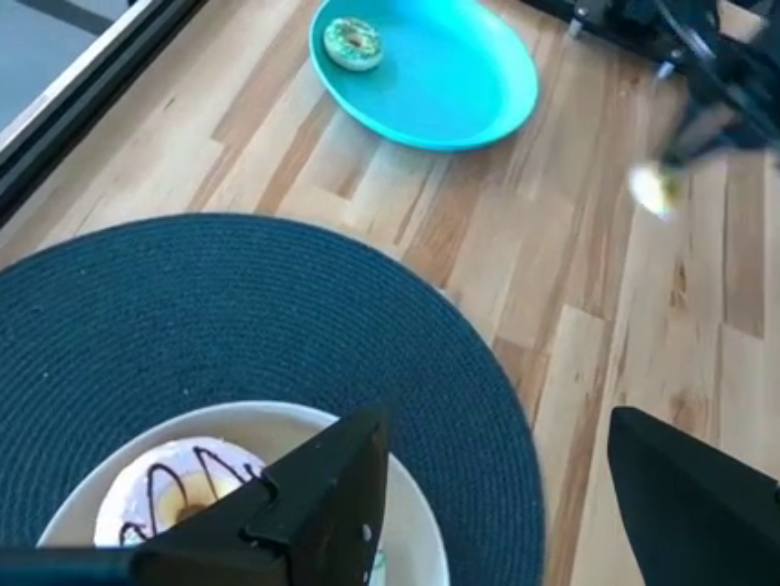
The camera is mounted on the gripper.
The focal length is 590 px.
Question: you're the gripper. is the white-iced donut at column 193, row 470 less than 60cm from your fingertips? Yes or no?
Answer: Yes.

